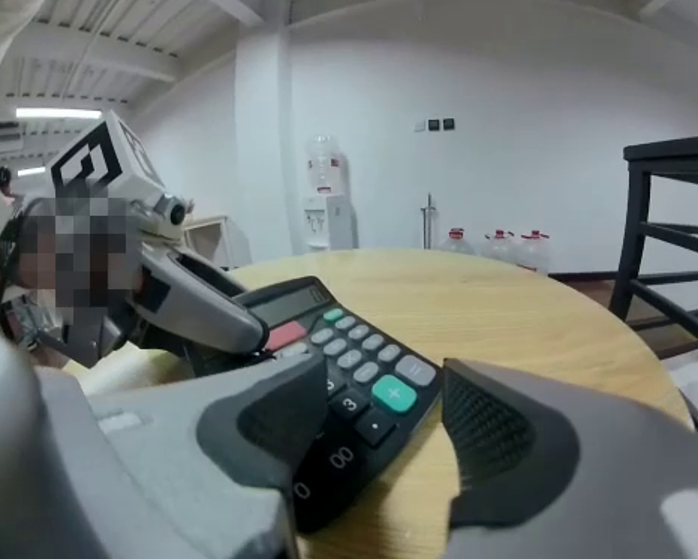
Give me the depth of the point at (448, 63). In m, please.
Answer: 1.17m.
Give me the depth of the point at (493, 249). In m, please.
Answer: 1.47m.
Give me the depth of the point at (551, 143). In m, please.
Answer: 1.14m.
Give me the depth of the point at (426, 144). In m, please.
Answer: 1.50m.
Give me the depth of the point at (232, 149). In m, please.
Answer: 2.06m.
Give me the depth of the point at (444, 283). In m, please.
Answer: 0.29m.
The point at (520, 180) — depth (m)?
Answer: 1.35m.
